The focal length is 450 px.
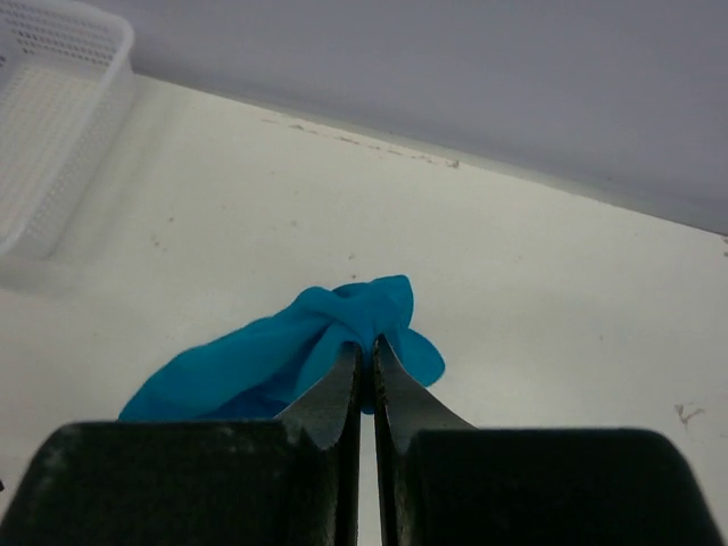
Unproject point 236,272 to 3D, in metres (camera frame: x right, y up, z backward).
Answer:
(-0.176, 0.010, -0.574)

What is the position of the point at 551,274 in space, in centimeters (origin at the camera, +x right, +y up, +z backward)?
(23.4, 0.7, -58.7)

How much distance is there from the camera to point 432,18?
462 mm

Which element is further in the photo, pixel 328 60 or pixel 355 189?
pixel 355 189

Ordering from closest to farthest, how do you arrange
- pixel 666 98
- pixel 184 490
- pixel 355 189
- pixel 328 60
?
pixel 184 490
pixel 666 98
pixel 328 60
pixel 355 189

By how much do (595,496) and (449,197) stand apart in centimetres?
60.6

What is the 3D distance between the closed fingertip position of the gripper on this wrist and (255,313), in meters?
0.435

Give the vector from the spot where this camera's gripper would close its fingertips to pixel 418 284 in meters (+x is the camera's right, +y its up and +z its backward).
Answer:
(0.059, 0.012, -0.427)

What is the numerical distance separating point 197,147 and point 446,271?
1.273ft

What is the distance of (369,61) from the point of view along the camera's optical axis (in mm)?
542

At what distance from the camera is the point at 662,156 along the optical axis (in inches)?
21.71

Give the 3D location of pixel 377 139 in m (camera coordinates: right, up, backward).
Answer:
(0.006, 0.202, -0.641)

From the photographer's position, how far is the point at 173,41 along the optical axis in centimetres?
59.9

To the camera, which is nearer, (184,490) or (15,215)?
(184,490)

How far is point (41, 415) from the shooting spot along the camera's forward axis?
515 mm

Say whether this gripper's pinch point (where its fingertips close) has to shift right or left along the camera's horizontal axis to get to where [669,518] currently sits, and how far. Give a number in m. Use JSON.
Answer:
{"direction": "right", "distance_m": 0.021}

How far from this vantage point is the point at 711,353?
1.841 feet

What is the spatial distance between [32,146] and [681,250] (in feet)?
2.963

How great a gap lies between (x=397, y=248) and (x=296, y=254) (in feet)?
0.435

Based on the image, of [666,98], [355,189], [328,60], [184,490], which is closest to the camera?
[184,490]

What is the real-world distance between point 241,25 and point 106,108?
0.199 m

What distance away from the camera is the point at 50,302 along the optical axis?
554 millimetres

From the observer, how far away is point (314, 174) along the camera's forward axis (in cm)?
62.0

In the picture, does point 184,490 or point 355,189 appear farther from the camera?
point 355,189

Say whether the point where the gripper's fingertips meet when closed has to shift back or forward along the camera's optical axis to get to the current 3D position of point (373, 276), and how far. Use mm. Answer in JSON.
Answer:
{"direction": "forward", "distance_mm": 429}

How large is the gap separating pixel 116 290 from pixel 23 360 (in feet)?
0.429

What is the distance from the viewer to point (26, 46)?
637 mm
